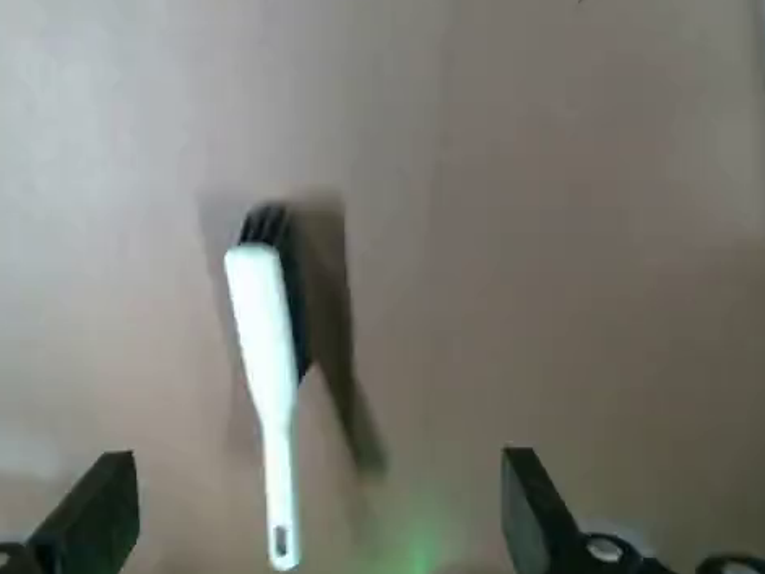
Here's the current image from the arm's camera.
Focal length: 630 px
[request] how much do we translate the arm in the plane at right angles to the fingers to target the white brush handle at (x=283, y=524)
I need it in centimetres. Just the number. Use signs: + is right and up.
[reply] (-5.2, -21.0)
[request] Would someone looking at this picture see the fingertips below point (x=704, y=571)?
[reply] no
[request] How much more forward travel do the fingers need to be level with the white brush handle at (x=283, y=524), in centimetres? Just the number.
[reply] 31.4
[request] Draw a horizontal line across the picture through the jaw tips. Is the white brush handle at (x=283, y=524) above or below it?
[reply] below
